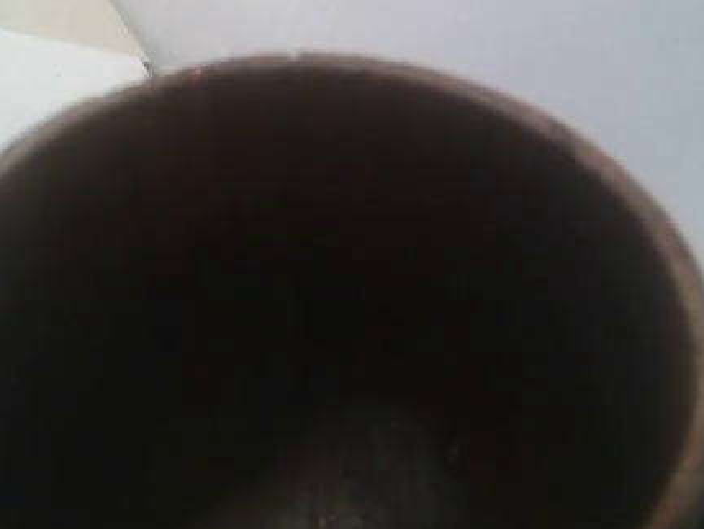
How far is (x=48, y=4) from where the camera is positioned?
0.919 meters

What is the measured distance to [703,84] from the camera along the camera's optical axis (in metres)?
0.500

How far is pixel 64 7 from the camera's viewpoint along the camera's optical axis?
0.940m

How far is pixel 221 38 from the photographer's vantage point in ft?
2.793

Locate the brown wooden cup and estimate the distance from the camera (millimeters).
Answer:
[303, 348], 128 millimeters

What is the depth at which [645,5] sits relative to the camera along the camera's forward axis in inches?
20.55

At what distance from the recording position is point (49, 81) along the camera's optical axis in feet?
2.565

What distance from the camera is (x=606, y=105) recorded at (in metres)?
0.543

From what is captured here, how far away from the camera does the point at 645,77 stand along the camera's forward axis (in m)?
0.523

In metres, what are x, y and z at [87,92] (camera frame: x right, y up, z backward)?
(-0.272, 0.177, -0.805)

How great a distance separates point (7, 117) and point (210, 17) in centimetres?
26.9

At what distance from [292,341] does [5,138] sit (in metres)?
0.623

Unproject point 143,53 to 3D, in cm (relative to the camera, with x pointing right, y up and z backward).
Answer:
(-25.4, 25.7, -95.5)
